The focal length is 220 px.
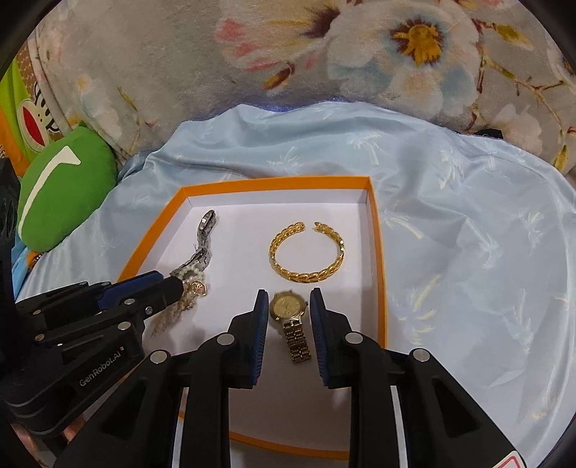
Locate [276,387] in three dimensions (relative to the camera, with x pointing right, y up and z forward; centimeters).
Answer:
(-0.8, -8.8, 11.5)

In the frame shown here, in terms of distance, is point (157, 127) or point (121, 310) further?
point (157, 127)

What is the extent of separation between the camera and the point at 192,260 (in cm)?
18.4

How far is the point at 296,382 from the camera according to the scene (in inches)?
4.55

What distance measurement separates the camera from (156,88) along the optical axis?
25.8 cm

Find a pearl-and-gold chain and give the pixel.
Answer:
(187,288)

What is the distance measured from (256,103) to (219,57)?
0.314ft

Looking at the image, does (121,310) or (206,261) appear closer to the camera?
(121,310)

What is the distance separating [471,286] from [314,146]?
0.208 meters

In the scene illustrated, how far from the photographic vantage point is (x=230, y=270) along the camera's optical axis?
0.592ft

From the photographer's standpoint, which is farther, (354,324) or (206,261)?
(206,261)

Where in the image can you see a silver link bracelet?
[203,238]

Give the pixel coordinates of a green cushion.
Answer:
(65, 187)

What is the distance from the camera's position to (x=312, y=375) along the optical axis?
0.384 ft

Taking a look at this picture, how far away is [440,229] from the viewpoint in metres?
0.158

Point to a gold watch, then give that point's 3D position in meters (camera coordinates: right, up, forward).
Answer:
(290,317), at (0.001, -0.047, 0.134)

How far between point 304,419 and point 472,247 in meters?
0.177

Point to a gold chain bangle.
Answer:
[306,252]

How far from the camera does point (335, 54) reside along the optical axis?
203 mm

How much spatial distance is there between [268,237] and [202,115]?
274 millimetres

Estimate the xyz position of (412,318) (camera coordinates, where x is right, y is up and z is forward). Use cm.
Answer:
(8.1, -5.0, 12.5)

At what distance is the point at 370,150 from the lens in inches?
8.33

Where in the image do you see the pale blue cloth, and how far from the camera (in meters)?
(468, 234), 0.144 meters
